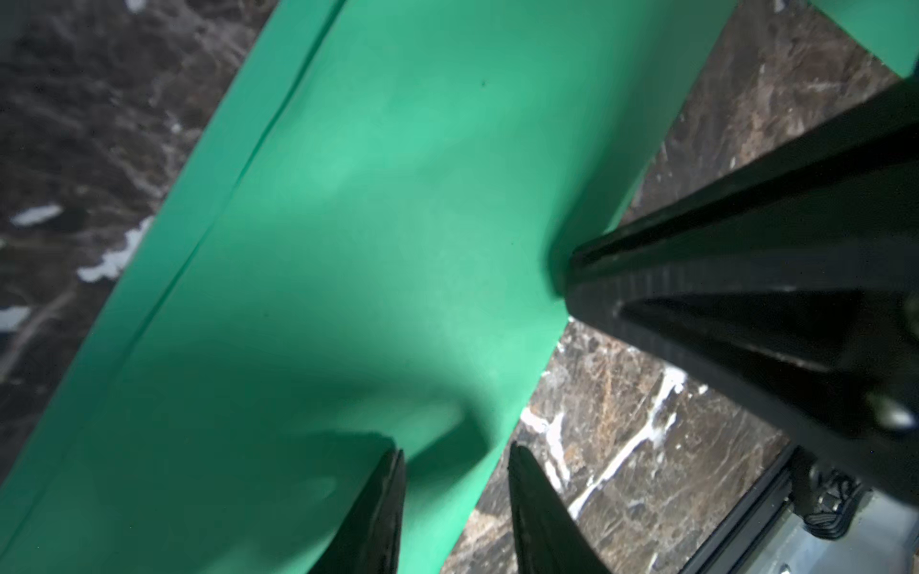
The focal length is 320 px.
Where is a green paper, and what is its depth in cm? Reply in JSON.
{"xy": [333, 312], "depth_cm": 8.0}
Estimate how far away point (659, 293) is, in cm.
6.5
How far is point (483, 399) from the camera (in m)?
0.103
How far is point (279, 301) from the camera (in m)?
0.075
